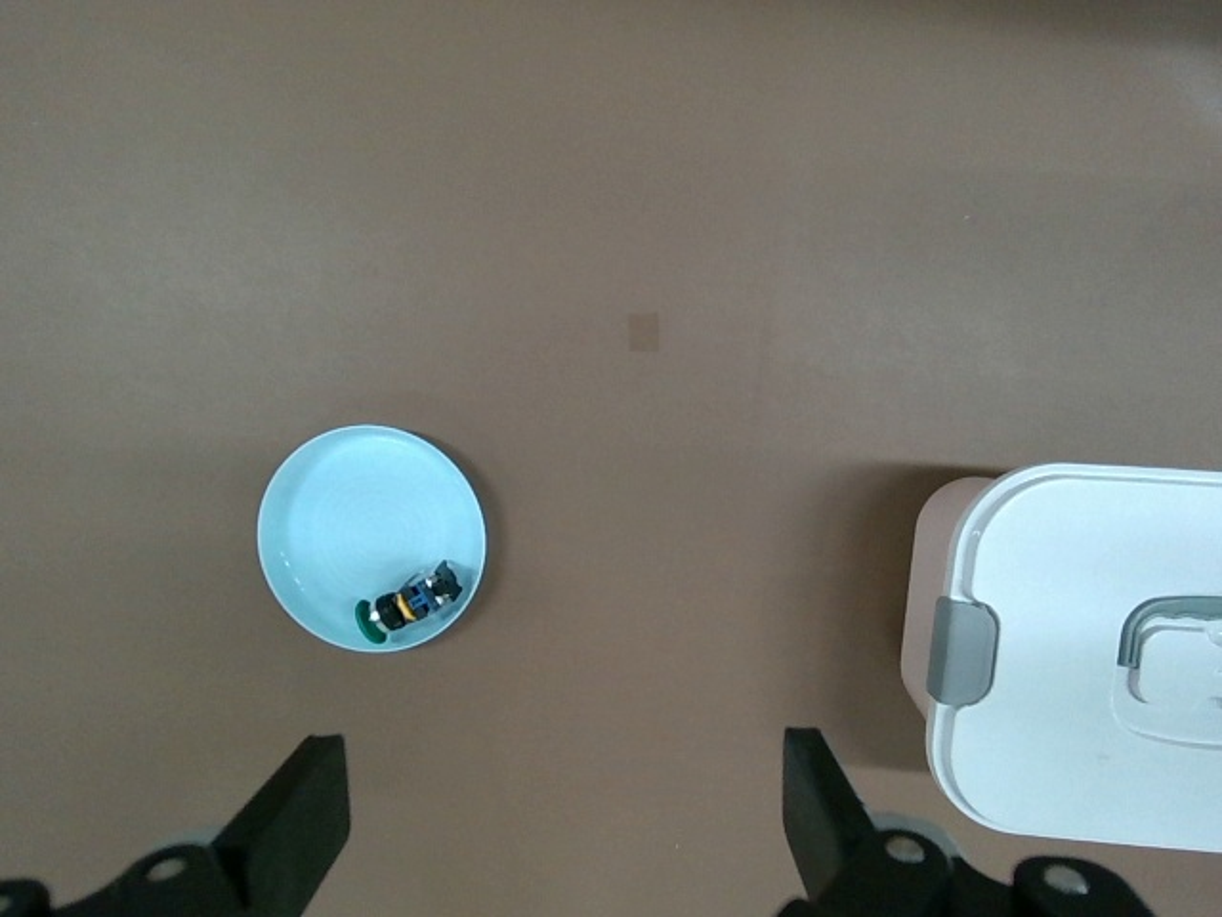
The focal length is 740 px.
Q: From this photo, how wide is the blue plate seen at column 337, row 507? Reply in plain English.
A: The width of the blue plate seen at column 337, row 507 is 18.6 cm.
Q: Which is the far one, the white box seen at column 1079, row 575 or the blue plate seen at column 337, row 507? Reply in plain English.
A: Measured from the camera, the farther of the white box seen at column 1079, row 575 and the blue plate seen at column 337, row 507 is the blue plate.
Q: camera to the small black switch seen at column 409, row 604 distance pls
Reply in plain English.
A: The small black switch seen at column 409, row 604 appears at a camera distance of 57.6 cm.
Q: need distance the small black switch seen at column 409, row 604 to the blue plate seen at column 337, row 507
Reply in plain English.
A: The segment joining the small black switch seen at column 409, row 604 and the blue plate seen at column 337, row 507 has a length of 10.5 cm.
